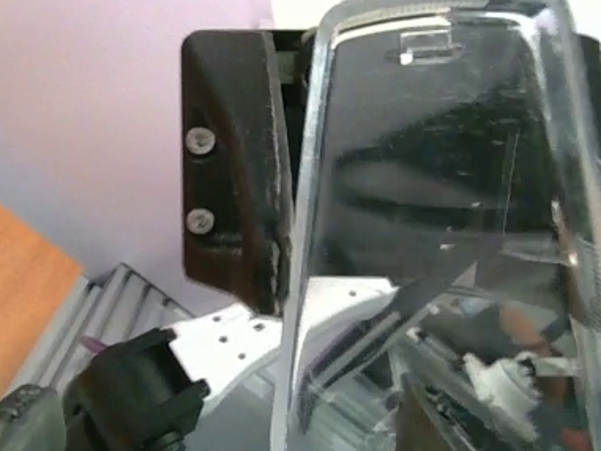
whats the distance to the screw at 201,144 from the gripper fingers
Tell me briefly.
The screw at 201,144 sits 7.7 cm from the gripper's fingertips.
